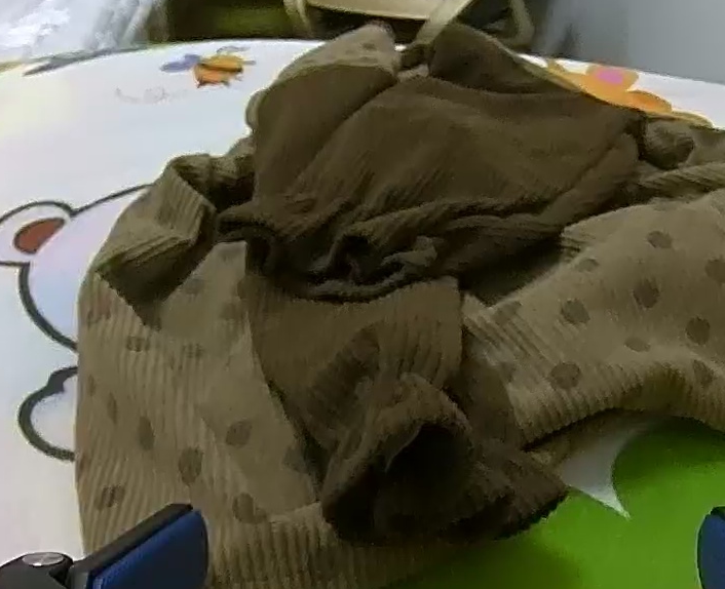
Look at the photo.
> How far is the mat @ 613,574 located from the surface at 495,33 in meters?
roughly 1.354 meters
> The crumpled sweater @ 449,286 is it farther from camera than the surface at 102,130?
no
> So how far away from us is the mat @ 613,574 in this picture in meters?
roughly 0.202 meters
